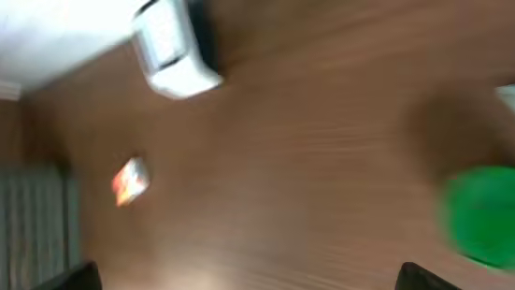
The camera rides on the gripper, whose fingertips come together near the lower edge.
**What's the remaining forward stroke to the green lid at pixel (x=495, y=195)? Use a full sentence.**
Projected onto the approach axis, the distance from the fingertips to the green lid at pixel (x=495, y=195) comes to 10 cm.

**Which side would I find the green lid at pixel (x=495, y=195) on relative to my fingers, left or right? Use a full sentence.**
The lateral correction needed for the green lid at pixel (x=495, y=195) is to the right.

